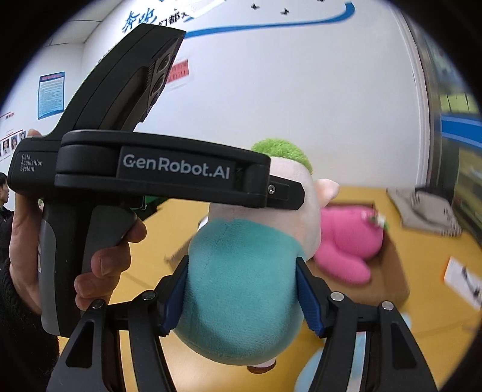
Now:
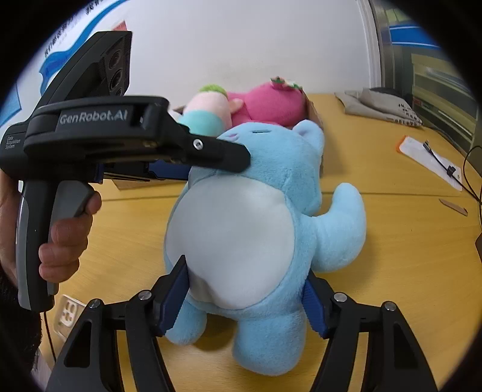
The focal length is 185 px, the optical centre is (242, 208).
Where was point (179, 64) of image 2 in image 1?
[239, 130]
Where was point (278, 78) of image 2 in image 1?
[373, 216]
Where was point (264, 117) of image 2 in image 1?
[349, 251]
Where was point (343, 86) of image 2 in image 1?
[394, 181]
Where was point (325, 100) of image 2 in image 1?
[382, 204]
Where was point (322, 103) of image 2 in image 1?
[378, 206]
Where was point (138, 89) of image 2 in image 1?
hidden
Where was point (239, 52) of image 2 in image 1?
[303, 132]
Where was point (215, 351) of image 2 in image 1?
out of view
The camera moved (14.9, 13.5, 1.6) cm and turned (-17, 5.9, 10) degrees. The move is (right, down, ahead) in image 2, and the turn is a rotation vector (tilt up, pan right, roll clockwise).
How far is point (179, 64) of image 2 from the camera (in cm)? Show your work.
Match in image 1: (239, 130)
Lens distortion: too large to triangulate
Estimated depth ≈ 74.2 cm
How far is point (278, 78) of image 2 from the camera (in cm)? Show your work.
Match in image 1: (373, 216)
Lens distortion: too large to triangulate
Estimated depth ≈ 29.2 cm
